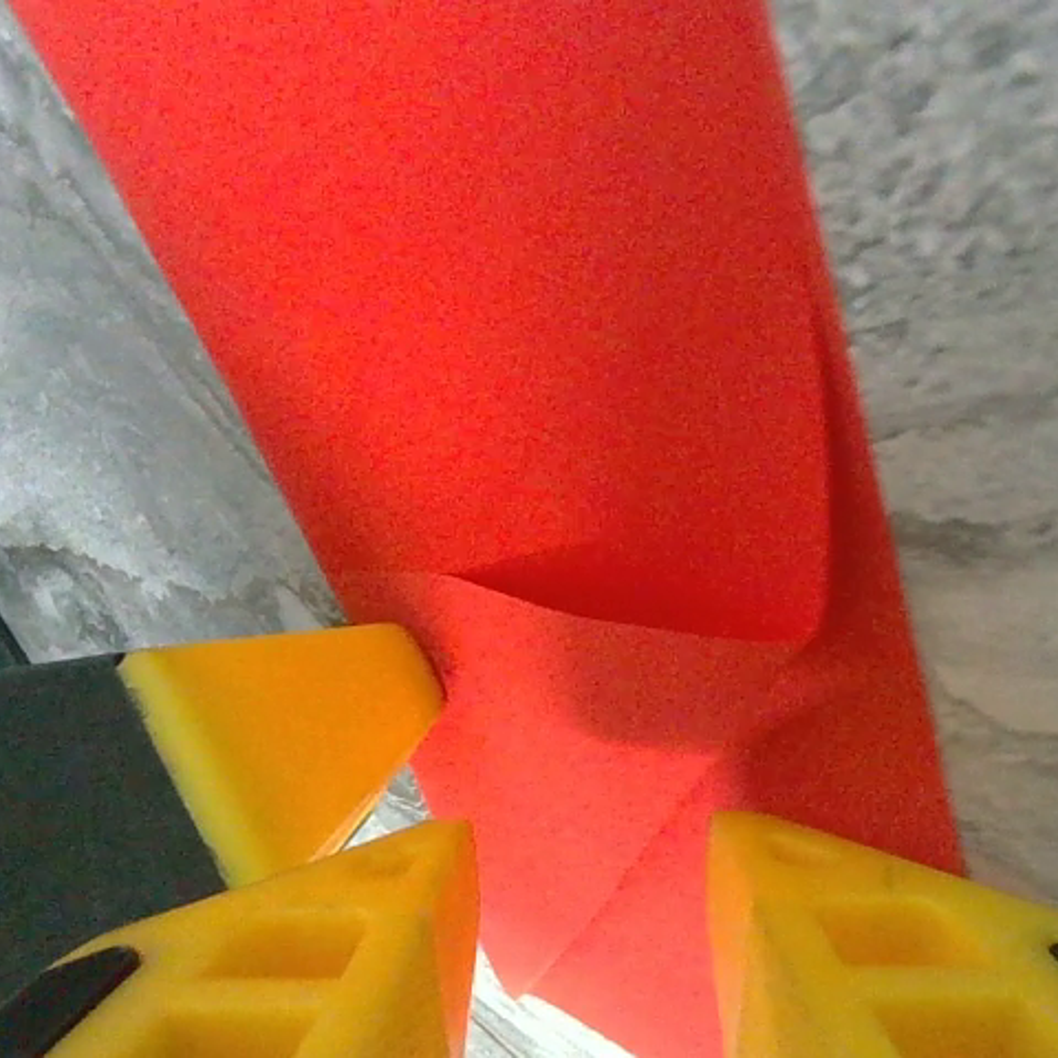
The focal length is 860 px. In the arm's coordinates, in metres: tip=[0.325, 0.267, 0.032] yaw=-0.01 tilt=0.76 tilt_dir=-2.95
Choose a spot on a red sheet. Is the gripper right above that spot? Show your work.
Red sheet: at (490, 258)
Spot straight below the gripper: (676, 777)
Offset right in the picture ~ -0.024 m
Offset up in the picture ~ 0.057 m
Picture right, in the arm's axes = (cos(yaw), sin(yaw)) = (cos(-0.01), sin(-0.01)) = (1.000, -0.010)
Picture up, in the arm's axes = (-sin(yaw), cos(yaw)) = (0.010, 1.000)
Move = offset right * picture right + offset up * picture up = -0.024 * (1.000, -0.010) + 0.057 * (0.010, 1.000) = (-0.023, 0.057) m
Target = tip + move = (0.325, 0.267) + (-0.023, 0.057) = (0.302, 0.324) m
Distance to move = sqrt((-0.023)**2 + 0.057**2) = 0.061 m
Lined up (within 0.02 m)? 0.061 >= 0.02, so no
